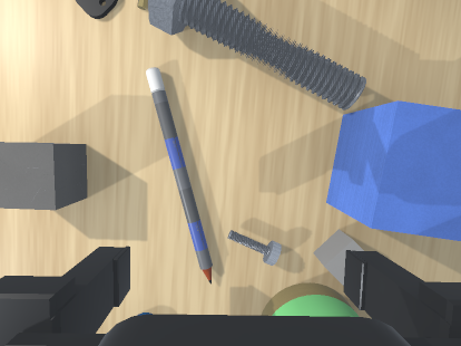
Please give the three-axis offset from the jaws to the cube at <427, 170>. (Unit: centimeters)
Right: 8.0 centimetres, then up: 4.8 centimetres, then back: 1.1 centimetres

Please identify which of the bolt at <237, 31> and the bolt at <267, 249> is closest to the gripper fingertips.
The bolt at <267, 249>

Work out how the tool tip must move in its own frame to touch the pen. (Unit: centimeters)
Left: 3.2 centimetres, then up: 4.5 centimetres, then forward: 3.8 centimetres

Tell me the sideways offset of the cube at <36, 174> relative to the end effector. (Unit: centimeters)
Left: 10.2 centimetres

Should you shift left or right to be lined up with the spot at pixel <52, 80>?
Left

Straight-line distance, gripper fingertips to the spot at pixel <237, 160> (centimeters)?
6.8 centimetres

